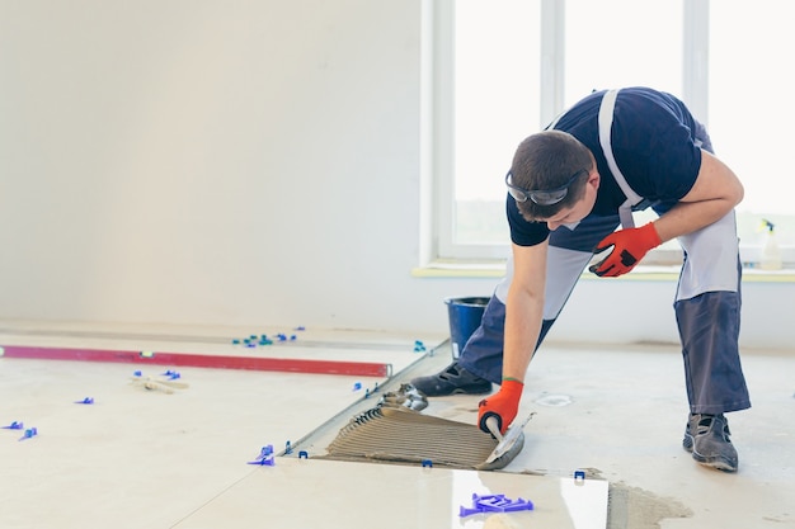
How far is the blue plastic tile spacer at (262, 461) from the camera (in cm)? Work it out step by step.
Edges: (248, 461), (275, 461)
Physical size: about 6.0 cm
Apparent size = 275 - 248 = 27 px
Focal length: about 930 px
Depth = focal length * physical size / apparent size = 930 * 6.0 / 27 = 206.7 cm
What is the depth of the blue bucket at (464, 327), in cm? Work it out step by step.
Edges: (457, 297), (457, 358)
Physical size: about 21.7 cm
Apparent size = 358 - 297 = 61 px
Depth = focal length * physical size / apparent size = 930 * 21.7 / 61 = 330.8 cm
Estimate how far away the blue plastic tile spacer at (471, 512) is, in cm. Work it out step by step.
Edges: (459, 511), (481, 513)
Physical size: about 4.3 cm
Apparent size = sqrt((481 - 459)^2 + (513 - 511)^2) = 22 px
Depth = focal length * physical size / apparent size = 930 * 4.3 / 22 = 181.8 cm
